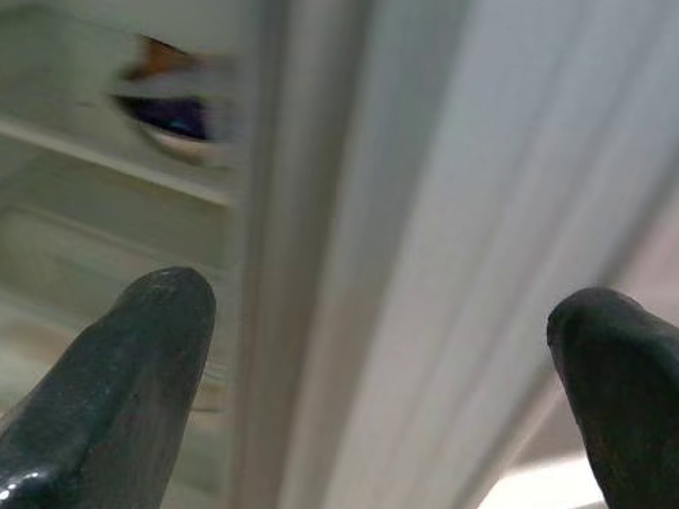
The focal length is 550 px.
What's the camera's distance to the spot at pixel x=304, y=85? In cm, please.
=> 16.3 cm
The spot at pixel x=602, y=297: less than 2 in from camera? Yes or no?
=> No
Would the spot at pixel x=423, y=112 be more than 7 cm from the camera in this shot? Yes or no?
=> Yes
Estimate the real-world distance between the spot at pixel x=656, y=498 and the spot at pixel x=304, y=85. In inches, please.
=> 5.3 in
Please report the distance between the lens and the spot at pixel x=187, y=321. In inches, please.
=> 3.4 in
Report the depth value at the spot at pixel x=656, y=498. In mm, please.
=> 69 mm
